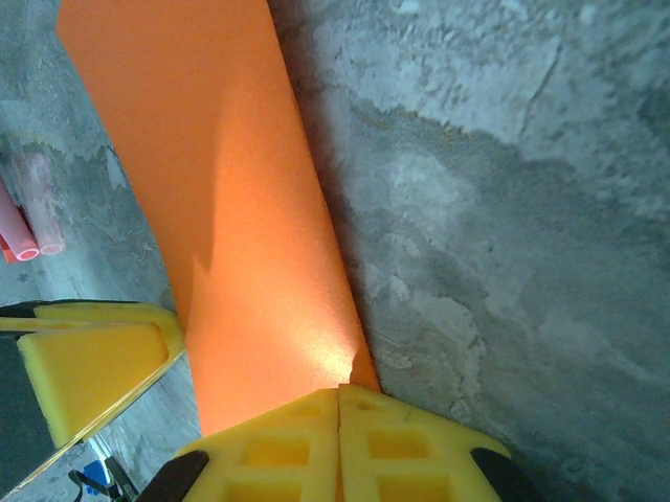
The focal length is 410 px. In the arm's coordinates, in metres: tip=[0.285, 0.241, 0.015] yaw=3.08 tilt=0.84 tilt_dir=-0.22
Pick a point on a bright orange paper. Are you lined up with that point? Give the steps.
Bright orange paper: pixel (184, 77)
Going straight down, the gripper lands at: (344, 404)
Offset right in the picture ≈ -0.053 m
Offset up in the picture ≈ 0.073 m
Picture right, in the arm's axes = (cos(yaw), sin(yaw)) = (cos(3.08), sin(3.08)) = (-0.998, 0.062)
Picture up, in the arm's axes = (-sin(yaw), cos(yaw)) = (-0.062, -0.998)
Move = offset right × picture right + offset up × picture up = -0.053 × (-0.998, 0.062) + 0.073 × (-0.062, -0.998) = (0.048, -0.076) m
Goal = tip + move = (0.285, 0.241) + (0.048, -0.076) = (0.333, 0.165) m
Length of the move = √(0.048² + (-0.076)²) = 0.090 m
Lined up (within 0.02 m)? 0.090 ≥ 0.02, so no
